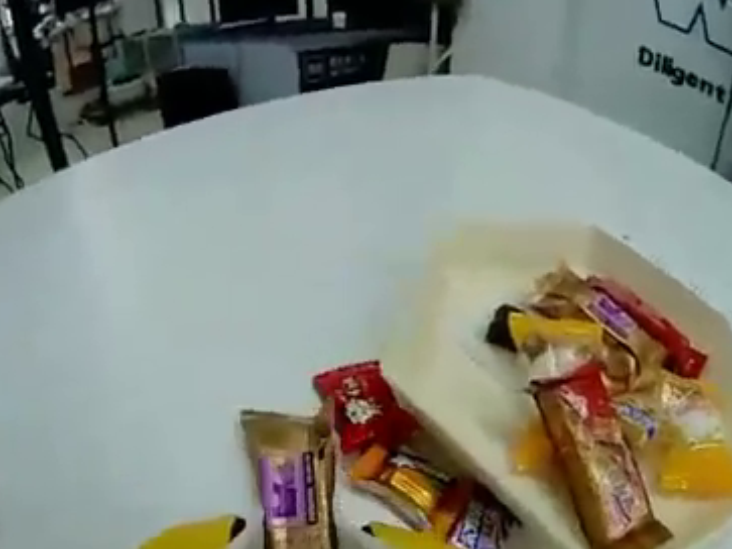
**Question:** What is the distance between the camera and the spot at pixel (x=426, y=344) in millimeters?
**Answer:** About 193 mm.

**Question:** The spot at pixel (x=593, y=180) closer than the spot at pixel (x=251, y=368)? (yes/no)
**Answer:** No.

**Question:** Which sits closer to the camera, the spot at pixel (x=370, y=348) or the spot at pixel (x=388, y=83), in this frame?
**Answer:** The spot at pixel (x=370, y=348).

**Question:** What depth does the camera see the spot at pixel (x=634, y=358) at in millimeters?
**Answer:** About 181 mm.

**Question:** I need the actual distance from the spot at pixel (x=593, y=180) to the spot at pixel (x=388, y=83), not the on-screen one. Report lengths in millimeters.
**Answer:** About 443 mm.

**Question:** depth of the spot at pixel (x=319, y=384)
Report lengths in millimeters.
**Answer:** About 181 mm.

